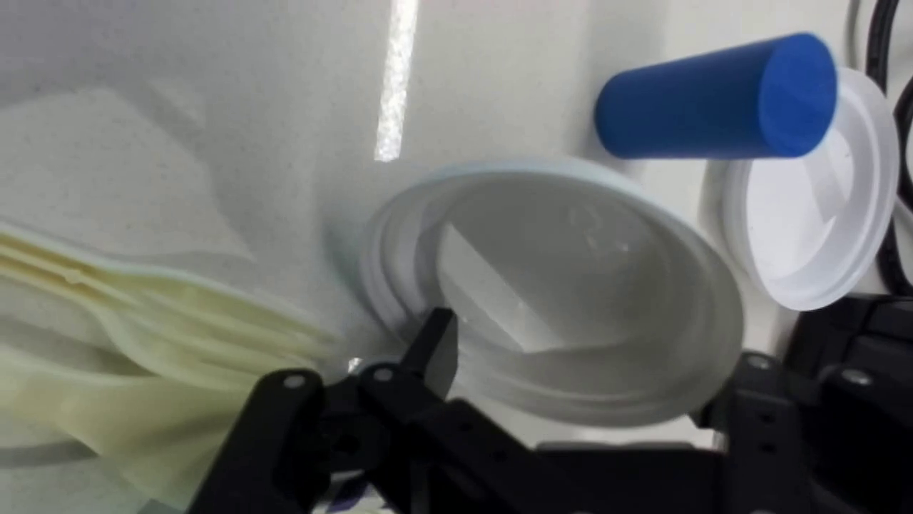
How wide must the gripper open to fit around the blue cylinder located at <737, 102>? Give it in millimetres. Around 28mm.
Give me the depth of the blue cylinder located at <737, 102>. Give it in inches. Around 5.0in.
